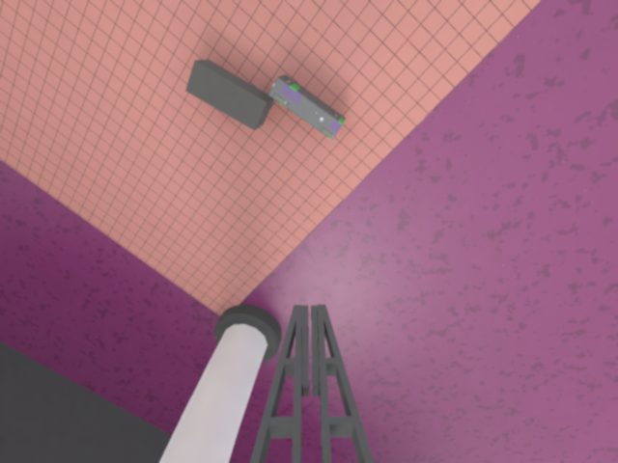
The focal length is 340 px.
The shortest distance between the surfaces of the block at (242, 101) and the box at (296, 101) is 6 mm.
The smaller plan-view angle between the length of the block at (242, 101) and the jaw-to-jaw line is 28 degrees.
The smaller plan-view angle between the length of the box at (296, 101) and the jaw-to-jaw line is 34 degrees.
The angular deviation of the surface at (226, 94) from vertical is 90 degrees.
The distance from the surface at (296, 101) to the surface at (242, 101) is 49 mm.
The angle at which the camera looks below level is 60 degrees.
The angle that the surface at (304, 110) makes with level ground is 0 degrees.
